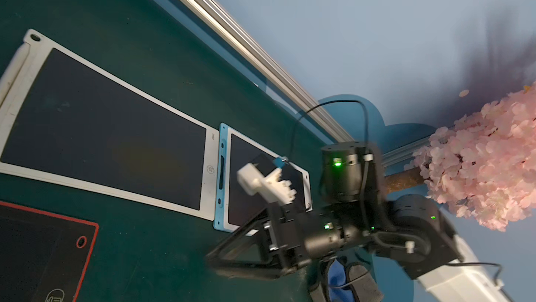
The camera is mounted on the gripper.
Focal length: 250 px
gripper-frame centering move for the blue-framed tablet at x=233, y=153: Left: 0.104 metres, then down: 0.103 metres.
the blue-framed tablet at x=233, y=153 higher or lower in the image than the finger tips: Higher.
